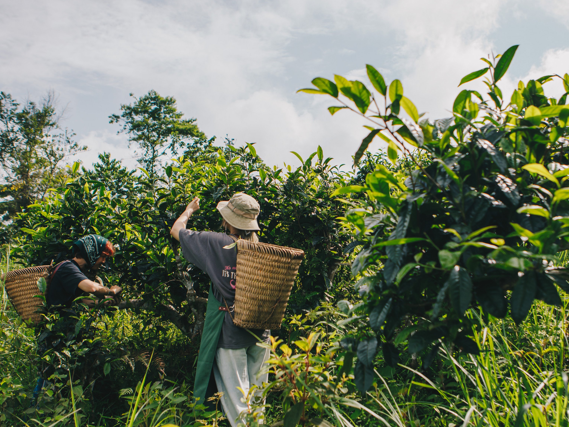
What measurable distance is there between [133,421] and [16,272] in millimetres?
1972

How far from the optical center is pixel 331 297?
2.94 meters

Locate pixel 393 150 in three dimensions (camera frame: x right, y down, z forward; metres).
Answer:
(0.34, -0.20, 1.12)

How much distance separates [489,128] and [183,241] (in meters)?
2.06

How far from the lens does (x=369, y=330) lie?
120cm

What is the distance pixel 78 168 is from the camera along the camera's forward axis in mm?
3276

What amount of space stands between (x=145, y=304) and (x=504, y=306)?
118 inches

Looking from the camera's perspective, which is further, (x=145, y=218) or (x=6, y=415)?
(x=145, y=218)

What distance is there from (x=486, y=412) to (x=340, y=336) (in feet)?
2.00

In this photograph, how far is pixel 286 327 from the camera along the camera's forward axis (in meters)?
3.26

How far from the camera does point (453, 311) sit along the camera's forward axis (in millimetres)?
1030

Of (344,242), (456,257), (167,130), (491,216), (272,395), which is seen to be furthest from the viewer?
(167,130)

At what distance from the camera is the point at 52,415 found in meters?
2.40

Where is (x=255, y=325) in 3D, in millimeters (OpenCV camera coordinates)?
(-164, 669, 2307)

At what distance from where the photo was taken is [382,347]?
117 cm

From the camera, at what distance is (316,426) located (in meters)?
1.35

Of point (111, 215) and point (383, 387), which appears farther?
point (111, 215)

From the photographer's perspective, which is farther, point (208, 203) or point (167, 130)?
point (167, 130)

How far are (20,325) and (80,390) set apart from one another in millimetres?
2742

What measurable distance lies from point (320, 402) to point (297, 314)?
1.90m

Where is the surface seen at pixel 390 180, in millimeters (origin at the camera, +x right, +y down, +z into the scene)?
(328, -103, 1114)

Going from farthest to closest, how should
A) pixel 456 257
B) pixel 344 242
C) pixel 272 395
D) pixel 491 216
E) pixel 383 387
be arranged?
pixel 344 242 > pixel 272 395 > pixel 383 387 > pixel 491 216 > pixel 456 257

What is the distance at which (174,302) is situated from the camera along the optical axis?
3.42 metres
